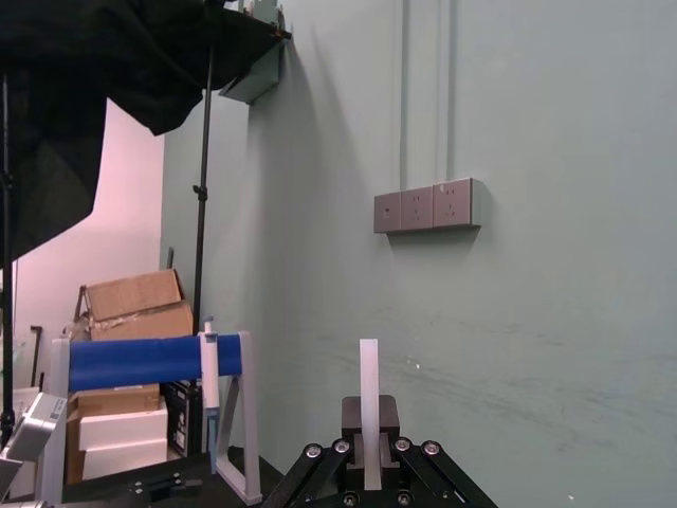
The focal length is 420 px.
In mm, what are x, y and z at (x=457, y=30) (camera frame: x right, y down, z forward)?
(233, -467, 837)

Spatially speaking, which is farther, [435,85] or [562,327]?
[435,85]

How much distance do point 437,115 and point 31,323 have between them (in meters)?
2.326

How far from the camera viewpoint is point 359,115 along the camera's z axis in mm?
1067

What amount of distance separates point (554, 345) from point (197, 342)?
1.901 ft

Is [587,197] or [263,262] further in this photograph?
[263,262]

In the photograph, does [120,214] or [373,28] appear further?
[120,214]

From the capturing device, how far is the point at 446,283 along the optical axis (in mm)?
831

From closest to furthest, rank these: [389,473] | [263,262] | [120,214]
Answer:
[389,473] → [263,262] → [120,214]

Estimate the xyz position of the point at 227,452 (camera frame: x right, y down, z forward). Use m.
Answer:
(-0.238, 0.398, 0.859)

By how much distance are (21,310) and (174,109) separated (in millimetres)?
1664

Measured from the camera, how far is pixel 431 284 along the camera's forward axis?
0.863 meters

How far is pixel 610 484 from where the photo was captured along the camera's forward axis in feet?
1.939

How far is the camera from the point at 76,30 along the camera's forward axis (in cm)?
101.5

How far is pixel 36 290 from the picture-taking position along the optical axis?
7.143 feet

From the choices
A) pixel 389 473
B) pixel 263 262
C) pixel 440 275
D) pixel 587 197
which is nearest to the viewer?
pixel 389 473

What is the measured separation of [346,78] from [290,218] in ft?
1.452

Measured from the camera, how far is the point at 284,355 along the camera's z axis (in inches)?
51.34

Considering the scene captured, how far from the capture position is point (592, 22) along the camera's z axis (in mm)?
640

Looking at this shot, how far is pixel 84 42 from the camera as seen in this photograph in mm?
1032

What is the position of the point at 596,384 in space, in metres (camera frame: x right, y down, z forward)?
(0.375, 0.184, 0.611)

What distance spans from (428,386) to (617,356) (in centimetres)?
36.1

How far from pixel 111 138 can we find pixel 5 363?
171.5cm
